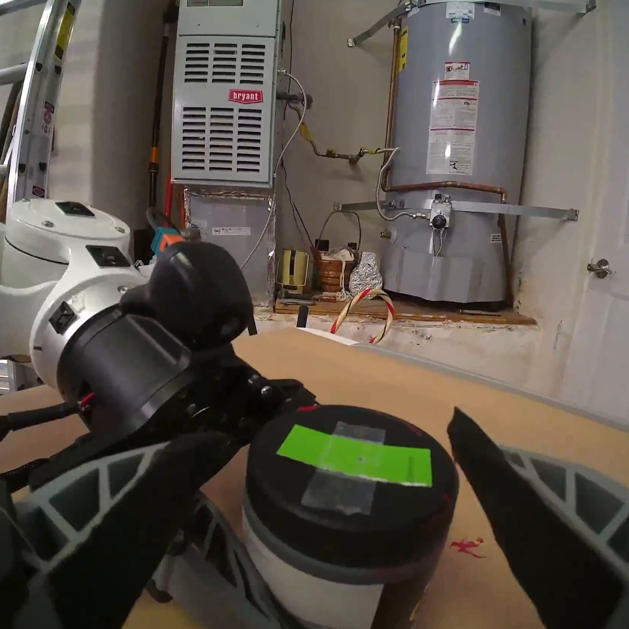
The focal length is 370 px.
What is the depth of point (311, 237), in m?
1.948
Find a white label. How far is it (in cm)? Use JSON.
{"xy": [460, 11], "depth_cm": 128.8}
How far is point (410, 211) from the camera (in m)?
1.560
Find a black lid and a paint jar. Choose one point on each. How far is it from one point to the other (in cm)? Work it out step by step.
Black lid: pixel (406, 522), depth ≈ 9.1 cm
Paint jar: pixel (349, 501), depth ≈ 9.6 cm
Offset in the image plane ≈ 1.5 cm
Depth offset = 9.6 − 9.1 = 0.5 cm
Total distance = √(offset in the image plane² + depth offset²) = √(1.5² + 0.5²) = 1.6 cm
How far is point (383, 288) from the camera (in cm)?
177.8
